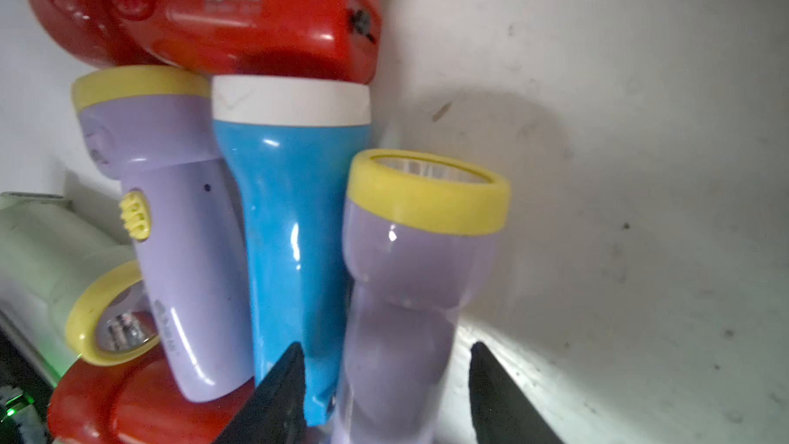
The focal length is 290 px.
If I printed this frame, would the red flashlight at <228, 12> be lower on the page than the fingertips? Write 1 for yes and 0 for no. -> 0
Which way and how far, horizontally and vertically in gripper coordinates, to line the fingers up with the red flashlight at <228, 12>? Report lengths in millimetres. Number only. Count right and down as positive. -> [-46, -93]
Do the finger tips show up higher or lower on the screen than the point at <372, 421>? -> higher
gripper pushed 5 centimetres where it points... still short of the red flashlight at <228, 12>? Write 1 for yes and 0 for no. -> 0
